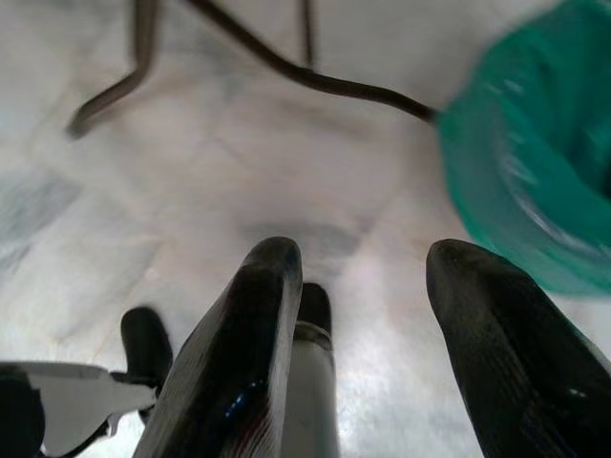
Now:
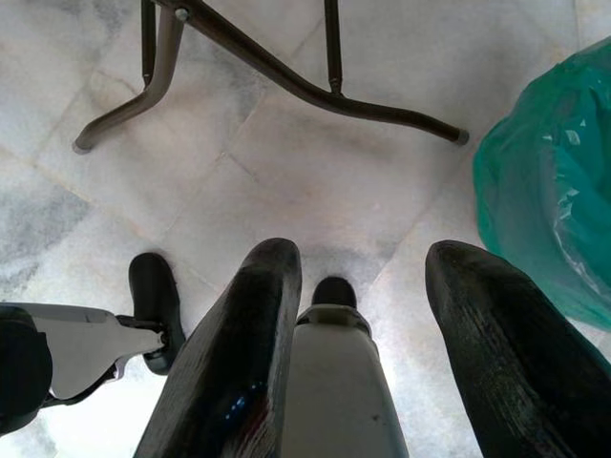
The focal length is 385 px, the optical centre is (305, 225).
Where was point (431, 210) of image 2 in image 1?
[407, 186]
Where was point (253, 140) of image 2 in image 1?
[237, 124]
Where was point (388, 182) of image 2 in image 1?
[365, 161]
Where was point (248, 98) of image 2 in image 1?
[232, 85]
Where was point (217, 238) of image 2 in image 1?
[203, 216]
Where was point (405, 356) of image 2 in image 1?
[385, 327]
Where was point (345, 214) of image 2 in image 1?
[325, 191]
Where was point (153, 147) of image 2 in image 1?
[142, 132]
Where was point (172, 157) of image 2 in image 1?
[160, 141]
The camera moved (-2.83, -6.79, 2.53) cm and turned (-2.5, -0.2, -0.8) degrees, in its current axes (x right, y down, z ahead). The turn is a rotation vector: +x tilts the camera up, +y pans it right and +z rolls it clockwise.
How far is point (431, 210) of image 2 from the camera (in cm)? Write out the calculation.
Same point in image 1: (407, 186)
Lens distortion: small
With the camera's turn undone = (407, 186) rotated by (2.5, 0.2, 0.8) degrees = (410, 170)
Shift in y = 170 - 210 = -40 px
Pixels from centre = 170 - 225 = -55 px
Depth = (focal length · move down - pixels from centre · move ahead) / shift = (385 · (-6.79) - (-55) · 2.53) / (-40) = (-2614.15 - (-139.15)) / (-40) = -2475 / (-40) = 61.9 cm
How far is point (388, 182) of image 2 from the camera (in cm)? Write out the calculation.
Same point in image 1: (365, 161)
Lens distortion: small
With the camera's turn undone = (365, 161) rotated by (2.5, 0.2, 0.8) degrees = (368, 144)
Shift in y = 144 - 182 = -38 px
Pixels from centre = 144 - 225 = -81 px
Depth = (focal length · move down - pixels from centre · move ahead) / shift = (385 · (-6.79) - (-81) · 2.53) / (-38) = (-2614.15 - (-204.93)) / (-38) = -2409.22 / (-38) = 63.4 cm
